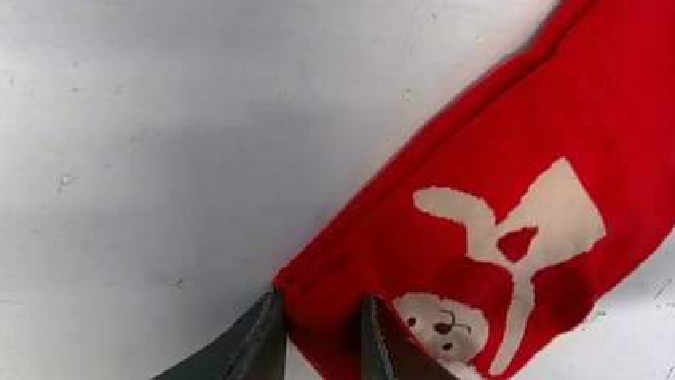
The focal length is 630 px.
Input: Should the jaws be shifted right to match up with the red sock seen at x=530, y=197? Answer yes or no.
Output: yes
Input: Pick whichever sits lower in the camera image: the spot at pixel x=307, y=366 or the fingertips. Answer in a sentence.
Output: In the camera image, the spot at pixel x=307, y=366 appears lower than the fingertips.
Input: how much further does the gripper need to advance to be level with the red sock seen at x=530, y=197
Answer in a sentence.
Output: The red sock seen at x=530, y=197 lies ahead of the gripper tips, along the gripper axis, by 0.029 meters.
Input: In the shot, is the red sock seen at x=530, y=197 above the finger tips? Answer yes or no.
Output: Yes.
